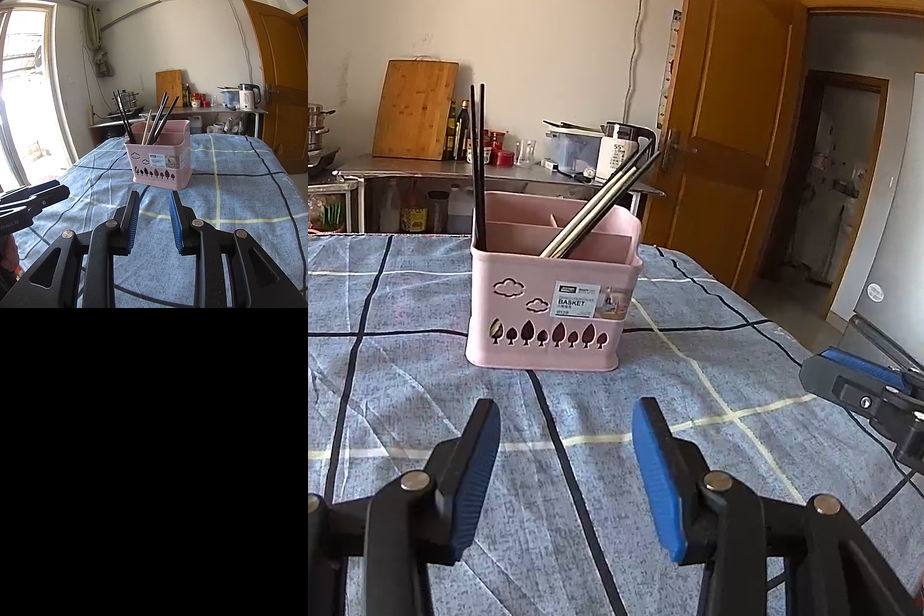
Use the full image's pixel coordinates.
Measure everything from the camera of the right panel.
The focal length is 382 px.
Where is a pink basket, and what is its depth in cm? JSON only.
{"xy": [555, 299], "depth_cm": 31.9}
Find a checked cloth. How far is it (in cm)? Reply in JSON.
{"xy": [322, 392], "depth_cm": 25.8}
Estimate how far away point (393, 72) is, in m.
1.229
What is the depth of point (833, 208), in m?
3.092
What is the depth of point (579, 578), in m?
0.173
